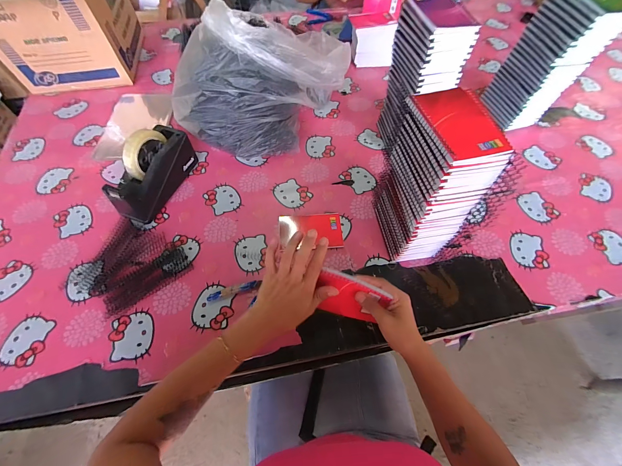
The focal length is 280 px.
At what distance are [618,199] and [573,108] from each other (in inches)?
13.19

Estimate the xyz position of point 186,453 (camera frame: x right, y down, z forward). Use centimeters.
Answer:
(-49.5, 88.1, 111.1)

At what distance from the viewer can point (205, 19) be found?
583 mm

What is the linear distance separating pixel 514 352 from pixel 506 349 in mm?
36

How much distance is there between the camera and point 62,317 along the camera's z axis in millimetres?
505

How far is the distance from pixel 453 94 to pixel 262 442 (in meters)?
0.70

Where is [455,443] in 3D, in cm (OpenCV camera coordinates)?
(20.5, 29.9, 39.5)

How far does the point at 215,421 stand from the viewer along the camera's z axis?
1.19 metres

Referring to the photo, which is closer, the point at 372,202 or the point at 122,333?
the point at 122,333

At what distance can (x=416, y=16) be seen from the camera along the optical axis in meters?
0.50

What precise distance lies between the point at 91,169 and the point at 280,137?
471mm

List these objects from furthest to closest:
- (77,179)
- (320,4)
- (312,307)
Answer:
(320,4) → (77,179) → (312,307)

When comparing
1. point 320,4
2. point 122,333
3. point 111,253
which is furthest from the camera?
point 320,4

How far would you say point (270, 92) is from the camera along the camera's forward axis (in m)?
0.63

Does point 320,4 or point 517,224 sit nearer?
point 517,224

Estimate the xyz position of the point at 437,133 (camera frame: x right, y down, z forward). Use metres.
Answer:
(0.161, -0.127, 0.353)

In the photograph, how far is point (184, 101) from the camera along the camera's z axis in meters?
0.63

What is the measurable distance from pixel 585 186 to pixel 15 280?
1.27 metres

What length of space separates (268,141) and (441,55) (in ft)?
1.27

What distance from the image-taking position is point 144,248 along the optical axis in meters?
0.57

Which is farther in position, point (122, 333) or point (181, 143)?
point (181, 143)

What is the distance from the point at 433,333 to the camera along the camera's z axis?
0.50 meters

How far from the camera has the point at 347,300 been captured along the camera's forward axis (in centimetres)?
47.2
